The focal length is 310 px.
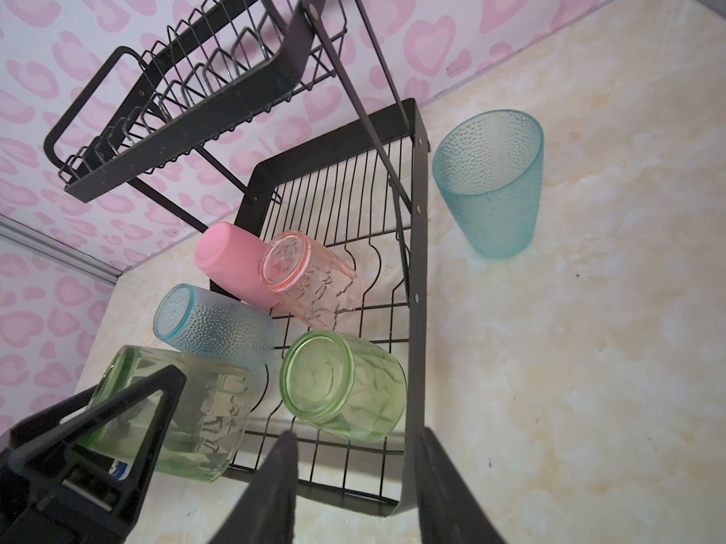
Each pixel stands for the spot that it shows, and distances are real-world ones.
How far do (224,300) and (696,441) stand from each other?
39.6cm

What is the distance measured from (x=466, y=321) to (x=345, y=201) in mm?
246

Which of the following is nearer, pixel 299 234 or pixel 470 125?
pixel 470 125

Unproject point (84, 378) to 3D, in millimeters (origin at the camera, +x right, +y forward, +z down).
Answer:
(-591, 620, 211)

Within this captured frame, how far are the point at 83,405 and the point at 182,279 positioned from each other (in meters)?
0.430

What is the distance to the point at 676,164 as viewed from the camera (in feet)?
0.909

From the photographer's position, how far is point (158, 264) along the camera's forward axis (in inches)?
26.67

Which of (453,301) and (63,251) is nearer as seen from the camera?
(453,301)

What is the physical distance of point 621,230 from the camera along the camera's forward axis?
0.274 metres

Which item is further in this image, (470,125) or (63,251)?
(63,251)

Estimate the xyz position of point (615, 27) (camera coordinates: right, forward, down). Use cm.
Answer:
(29.7, 37.2, -27.1)

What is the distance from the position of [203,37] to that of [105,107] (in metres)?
0.266

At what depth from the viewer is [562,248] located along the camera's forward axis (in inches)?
11.42

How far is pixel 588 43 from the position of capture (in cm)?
38.0

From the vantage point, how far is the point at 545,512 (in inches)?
8.60

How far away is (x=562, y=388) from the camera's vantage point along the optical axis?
0.803 feet

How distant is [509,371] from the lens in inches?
10.48

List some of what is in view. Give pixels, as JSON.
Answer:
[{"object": "clear green ribbed cup", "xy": [217, 409]}, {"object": "black wire dish rack", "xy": [416, 328]}]
